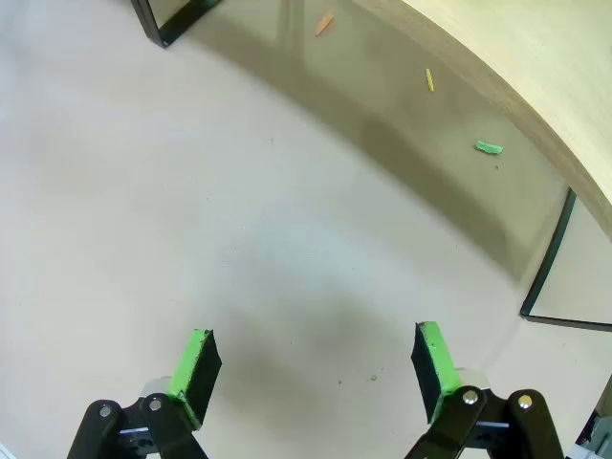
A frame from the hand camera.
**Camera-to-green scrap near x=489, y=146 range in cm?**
25.8

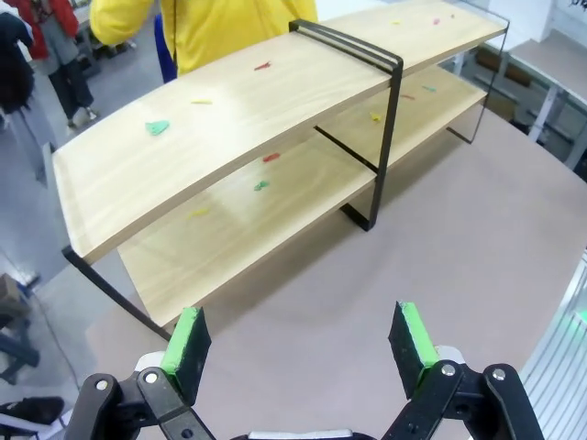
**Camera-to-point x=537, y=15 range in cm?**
106.4

